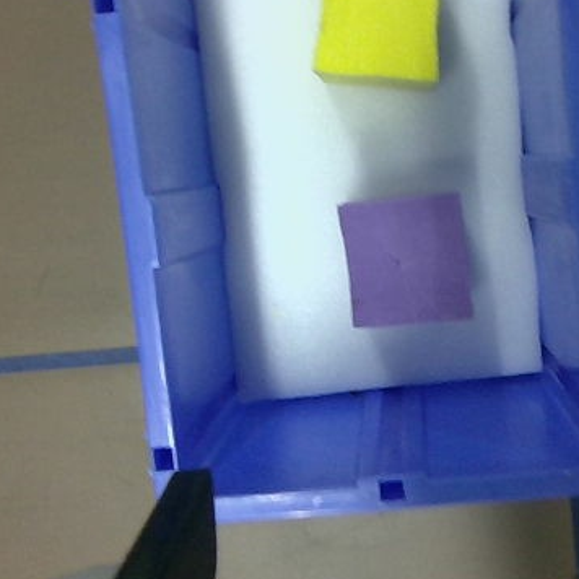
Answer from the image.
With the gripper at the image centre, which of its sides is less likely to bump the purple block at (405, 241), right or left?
left

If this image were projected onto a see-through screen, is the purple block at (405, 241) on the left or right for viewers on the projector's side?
right

